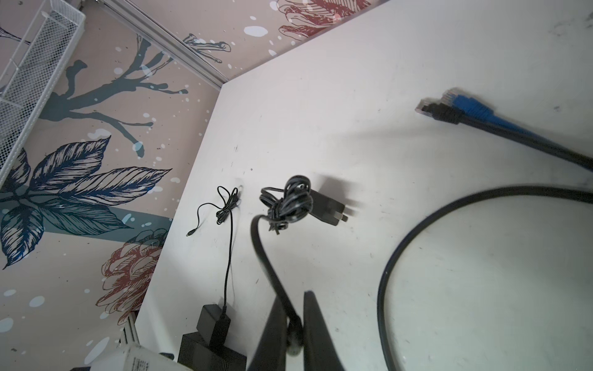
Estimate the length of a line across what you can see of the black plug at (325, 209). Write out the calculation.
True size ≈ 2.6 cm
Edges: (321, 220), (331, 198)
Apparent size = √((331 - 321)² + (220 - 198)²) = 24 px
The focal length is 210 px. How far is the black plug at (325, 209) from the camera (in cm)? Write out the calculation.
Distance from the camera = focal length × true size / apparent size = 210 × 2.6 / 24 = 22.8 cm
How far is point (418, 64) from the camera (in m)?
0.240
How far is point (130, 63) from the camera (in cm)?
56.7
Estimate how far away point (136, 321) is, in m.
0.566
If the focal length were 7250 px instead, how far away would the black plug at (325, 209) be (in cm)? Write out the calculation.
Distance from the camera = focal length × true size / apparent size = 7250 × 2.6 / 24 = 785.4 cm
